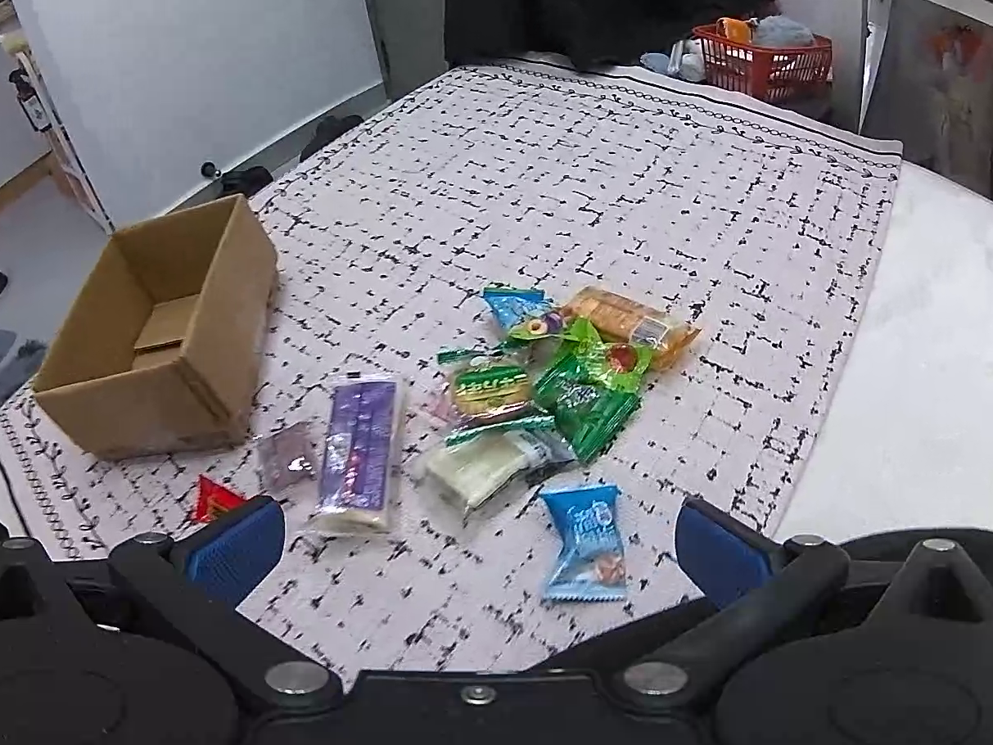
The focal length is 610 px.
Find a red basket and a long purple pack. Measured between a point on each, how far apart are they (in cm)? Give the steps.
Red basket: at (764, 60), depth ≈ 62.9 cm
Long purple pack: at (358, 449), depth ≈ 37.6 cm
Gap across the image ≈ 59.8 cm
Depth gap = 62.9 - 37.6 = 25.3 cm
Distance = sqrt(gap across the image^2 + depth gap^2) = sqrt(59.8^2 + 25.3^2) = 64.9 cm
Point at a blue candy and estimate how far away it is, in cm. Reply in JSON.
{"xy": [584, 541], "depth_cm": 31.2}
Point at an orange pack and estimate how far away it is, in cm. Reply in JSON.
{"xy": [631, 322], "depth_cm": 40.6}
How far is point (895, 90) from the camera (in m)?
0.761
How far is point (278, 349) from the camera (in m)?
0.498
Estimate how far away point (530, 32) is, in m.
0.754
